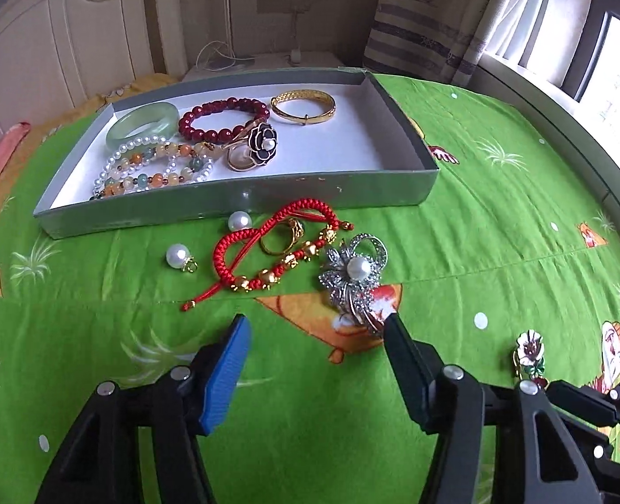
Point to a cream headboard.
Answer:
(58, 50)

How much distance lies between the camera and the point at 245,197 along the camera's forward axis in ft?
0.49

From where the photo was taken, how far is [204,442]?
0.311ft

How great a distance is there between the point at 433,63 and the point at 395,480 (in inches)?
32.21

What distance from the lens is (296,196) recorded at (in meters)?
0.15

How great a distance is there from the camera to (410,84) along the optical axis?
0.983ft

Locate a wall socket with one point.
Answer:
(285,1)

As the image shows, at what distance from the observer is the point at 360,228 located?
163 millimetres

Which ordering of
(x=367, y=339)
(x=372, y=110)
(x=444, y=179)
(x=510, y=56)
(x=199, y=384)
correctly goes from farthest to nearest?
(x=510, y=56), (x=372, y=110), (x=444, y=179), (x=367, y=339), (x=199, y=384)

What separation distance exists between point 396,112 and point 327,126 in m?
0.06

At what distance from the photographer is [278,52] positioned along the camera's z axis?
77.3 centimetres

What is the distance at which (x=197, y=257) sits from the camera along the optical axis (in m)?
0.15

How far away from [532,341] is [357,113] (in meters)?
0.24

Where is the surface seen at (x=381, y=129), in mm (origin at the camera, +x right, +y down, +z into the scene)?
(62, -107, 216)

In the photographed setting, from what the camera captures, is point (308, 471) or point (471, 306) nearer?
point (308, 471)

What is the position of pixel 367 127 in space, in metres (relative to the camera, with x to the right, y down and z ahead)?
(0.051, -0.112, 0.224)

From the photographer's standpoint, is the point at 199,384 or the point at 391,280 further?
the point at 391,280

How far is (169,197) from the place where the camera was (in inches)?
5.48

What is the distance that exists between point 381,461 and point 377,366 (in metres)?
0.05

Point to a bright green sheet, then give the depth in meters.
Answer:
(495, 236), 0.165 meters

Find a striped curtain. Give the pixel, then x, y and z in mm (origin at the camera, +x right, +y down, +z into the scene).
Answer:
[424, 40], at (298, -562, 512)
